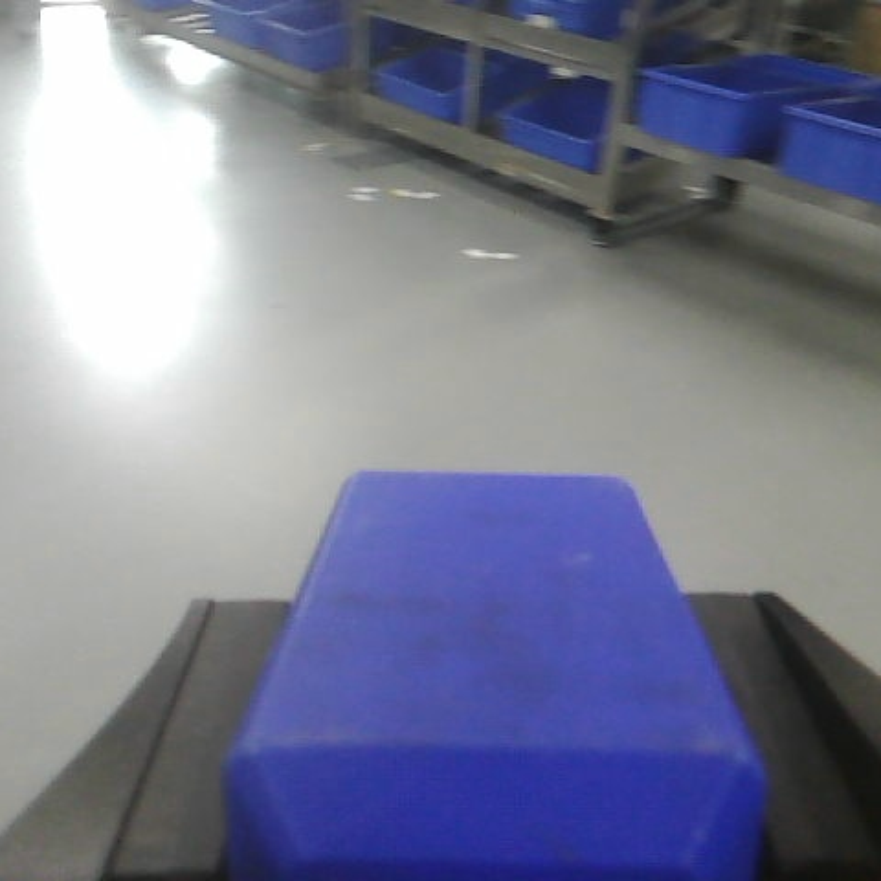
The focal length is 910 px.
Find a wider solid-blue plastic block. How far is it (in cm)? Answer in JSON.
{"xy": [490, 702], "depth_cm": 8.2}
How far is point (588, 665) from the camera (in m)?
0.09
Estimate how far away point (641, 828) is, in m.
0.07
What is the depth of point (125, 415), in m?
1.74
